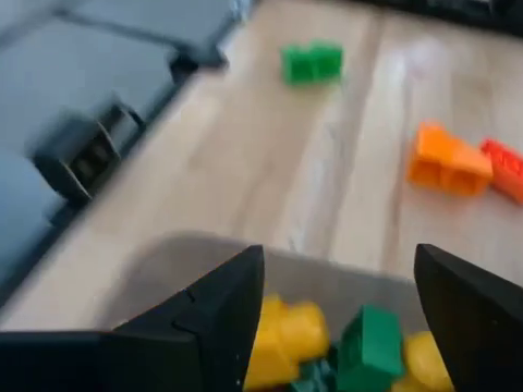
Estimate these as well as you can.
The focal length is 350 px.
**Question:** A time-of-flight sensor at the camera times light round trips. Which gives the longer round trip: the orange brick seen at (x=522, y=178) or the green brick seen at (x=372, y=368)?
**Answer:** The orange brick

**Question:** Swinging the camera to the left, is the green brick seen at (x=372, y=368) lost from view earlier or later than the middle of the current shot?
**Answer:** Earlier

**Question:** In the camera image, which one lacks the other on its right side: the orange brick seen at (x=522, y=178) or the green brick seen at (x=372, y=368)?
**Answer:** The orange brick

